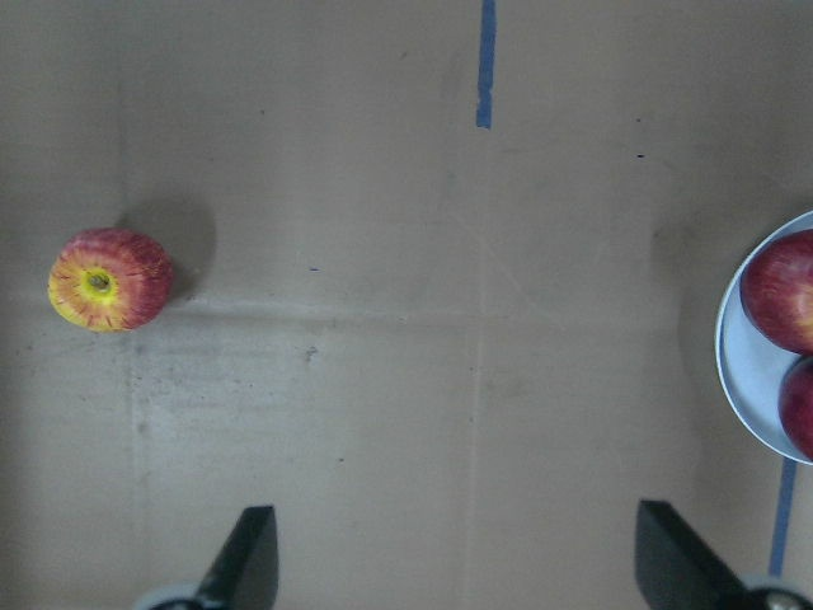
Q1. Determine, in the wrist camera frame, whether the TCP must shift up or down to point straight at the apple seen at [111, 273].
A1. up

Q2. Would the gripper still be short of the plate seen at [752, 367] after advancing 20 cm in the direction it points? (yes/no)
A2. yes

Q3. How far is the apple seen at [111, 273] in front of your fingers, counting only the gripper's forward direction?
A3. 21.0 cm

Q4. Please report the left/right offset of the plate seen at [752, 367] from the gripper.
A4. right: 23.2 cm

